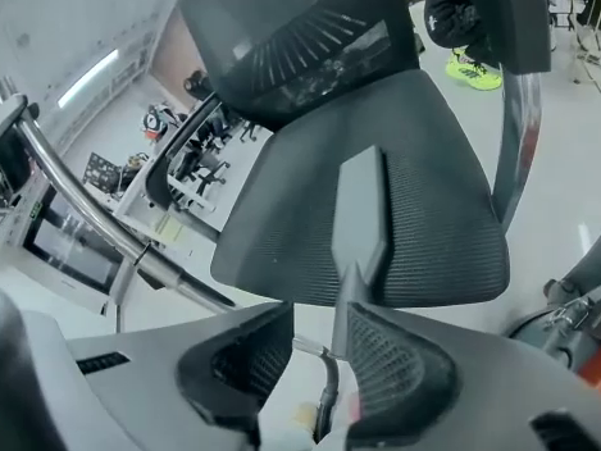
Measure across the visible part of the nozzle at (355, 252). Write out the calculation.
True size ≈ 5.8 cm
Edge pixels: (332, 252), (387, 252)
Size in pixels = 387 − 332 = 55 px
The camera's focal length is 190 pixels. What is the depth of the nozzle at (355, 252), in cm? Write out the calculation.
Distance from the camera = focal length × true size / size in pixels = 190 × 5.8 / 55 = 20.0 cm
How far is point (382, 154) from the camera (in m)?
0.27
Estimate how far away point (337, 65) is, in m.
0.37
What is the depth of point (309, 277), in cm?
24.1
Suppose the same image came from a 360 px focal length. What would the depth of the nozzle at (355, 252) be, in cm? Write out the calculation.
Distance from the camera = focal length × true size / size in pixels = 360 × 5.8 / 55 = 38.0 cm
